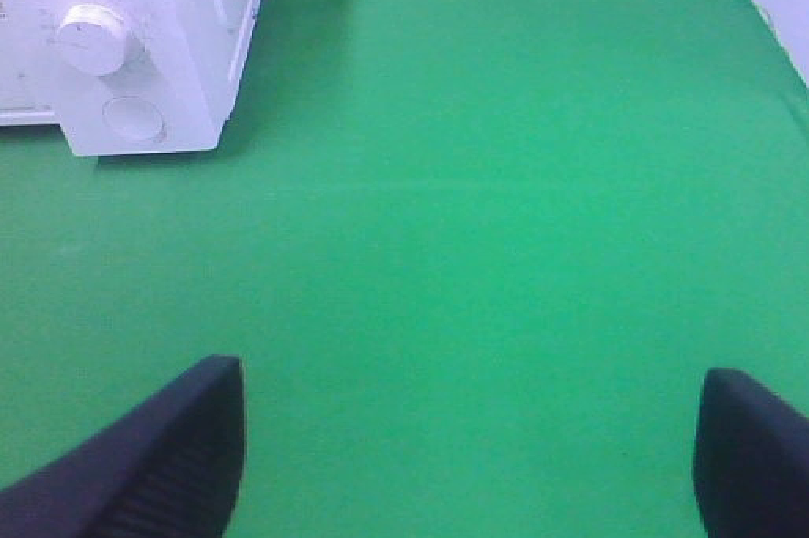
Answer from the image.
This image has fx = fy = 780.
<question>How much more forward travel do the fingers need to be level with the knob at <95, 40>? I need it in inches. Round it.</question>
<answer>14 in</answer>
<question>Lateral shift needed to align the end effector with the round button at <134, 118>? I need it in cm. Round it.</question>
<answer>Left 21 cm</answer>
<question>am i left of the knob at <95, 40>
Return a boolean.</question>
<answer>False</answer>
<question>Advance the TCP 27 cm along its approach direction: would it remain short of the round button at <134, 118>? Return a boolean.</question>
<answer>True</answer>
